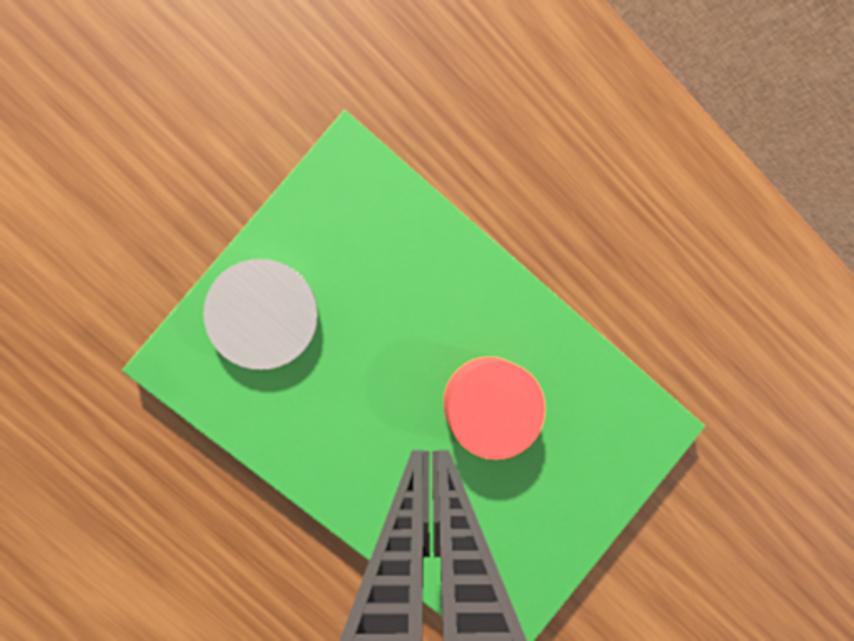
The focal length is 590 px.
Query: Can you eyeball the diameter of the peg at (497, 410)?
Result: about 3.3 centimetres
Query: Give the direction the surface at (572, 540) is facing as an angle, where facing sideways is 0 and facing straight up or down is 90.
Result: about 90 degrees
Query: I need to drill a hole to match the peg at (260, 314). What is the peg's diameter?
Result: about 3.6 centimetres
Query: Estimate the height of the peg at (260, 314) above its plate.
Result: about 0.6 centimetres
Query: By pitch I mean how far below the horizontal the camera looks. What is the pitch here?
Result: about 83 degrees
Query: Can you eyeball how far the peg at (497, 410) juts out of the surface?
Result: about 1.4 centimetres
